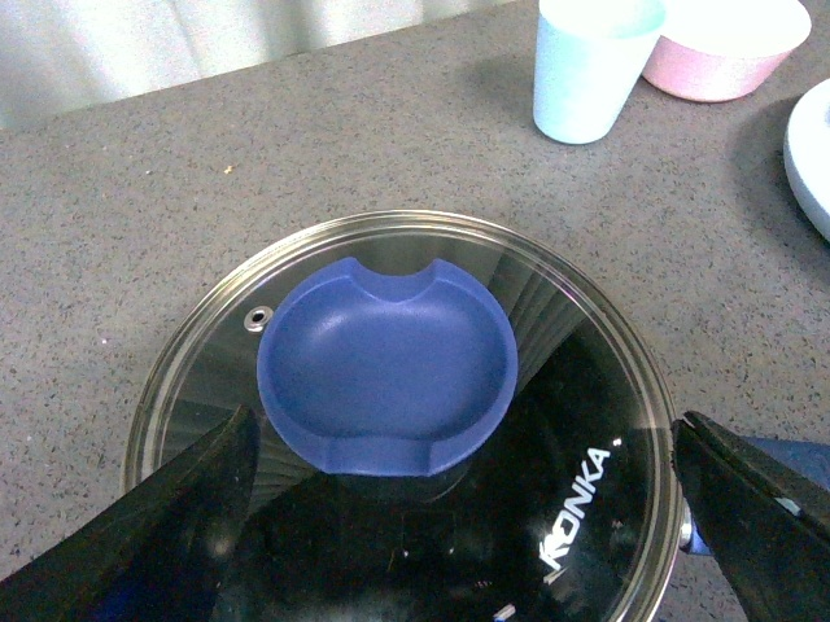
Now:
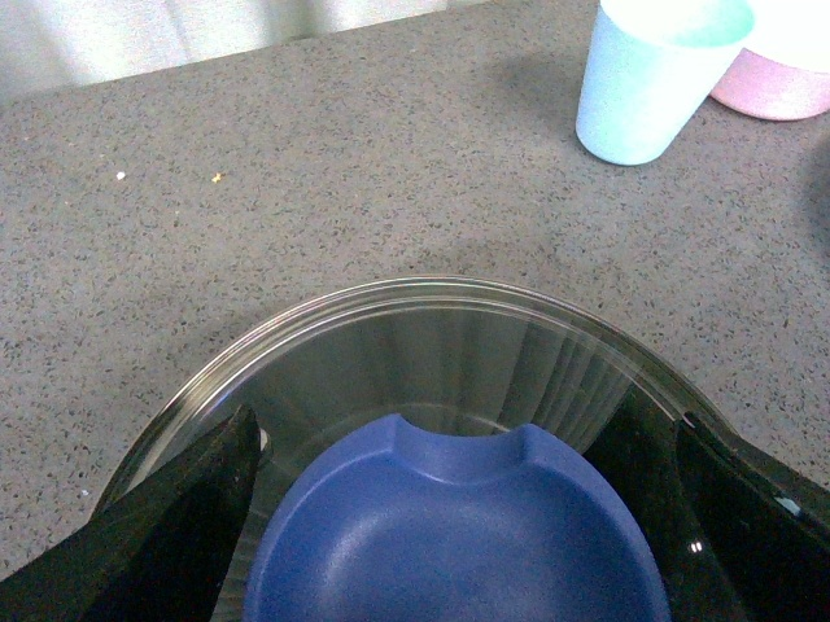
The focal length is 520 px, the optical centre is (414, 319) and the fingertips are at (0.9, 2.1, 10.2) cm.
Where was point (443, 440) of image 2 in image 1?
[387, 279]
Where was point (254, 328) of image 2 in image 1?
[261, 253]
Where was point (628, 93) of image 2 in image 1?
[567, 81]
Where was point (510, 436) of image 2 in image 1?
[427, 270]
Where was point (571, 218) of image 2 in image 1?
[528, 189]
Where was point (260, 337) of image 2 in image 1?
[266, 258]
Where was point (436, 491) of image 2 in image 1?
[380, 304]
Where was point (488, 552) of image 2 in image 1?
[414, 334]
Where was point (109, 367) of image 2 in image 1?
[145, 320]
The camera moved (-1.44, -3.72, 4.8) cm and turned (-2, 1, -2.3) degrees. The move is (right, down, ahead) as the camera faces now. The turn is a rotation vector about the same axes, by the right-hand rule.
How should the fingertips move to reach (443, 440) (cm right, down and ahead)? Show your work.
Match in image 1: (387, 279)
Lens distortion: small
Corrected for the turn = (387, 279) rotated by (2, -1, 2.3) degrees = (380, 259)
Disparity in y = 259 − 440 = -181 px
Pixels from centre = 259 − 319 = -60 px
Depth = (focal length × move down − pixels from centre × move ahead) ÷ disparity = (520 × (-3.72) − (-60) × 4.8) ÷ (-181) = (-1934.4 − (-288)) ÷ (-181) = -1646.4 ÷ (-181) = 9.1 cm
Right of the camera = (x − centre x) × depth ÷ focal length = (443 − 414) × 9.1 ÷ 520 = 0.5 cm
Down from the camera = (y − centre y) × depth ÷ focal length = (440 − 319) × 9.1 ÷ 520 = 2.1 cm
From the fingertips = (right, down, depth) − fingertips = (0.5, 2.1, 9.1) − (0.9, 2.1, 10.2) = (-0.4, 0.0, -1.1) cm
Between the fingers? yes
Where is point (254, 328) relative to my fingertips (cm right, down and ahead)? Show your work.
Match in image 1: (261, 253)
Lens distortion: small
Corrected for the turn = (261, 253) rotated by (2, -1, 2.3) degrees = (253, 228)
Disparity in y = 228 − 328 = -100 px
Pixels from centre = 228 − 319 = -91 px
Depth = (focal length × move down − pixels from centre × move ahead) ÷ disparity = (520 × (-3.72) − (-91) × 4.8) ÷ (-100) = (-1934.4 − (-436.8)) ÷ (-100) = -1497.6 ÷ (-100) = 15.0 cm
Right of the camera = (x − centre x) × depth ÷ focal length = (254 − 414) × 15.0 ÷ 520 = -4.6 cm
Down from the camera = (y − centre y) × depth ÷ focal length = (328 − 319) × 15.0 ÷ 520 = 0.3 cm
From the fingertips = (right, down, depth) − fingertips = (-4.6, 0.3, 15.0) − (0.9, 2.1, 10.2) = (-5.5, -1.8, 4.8) cm
Between the fingers? no
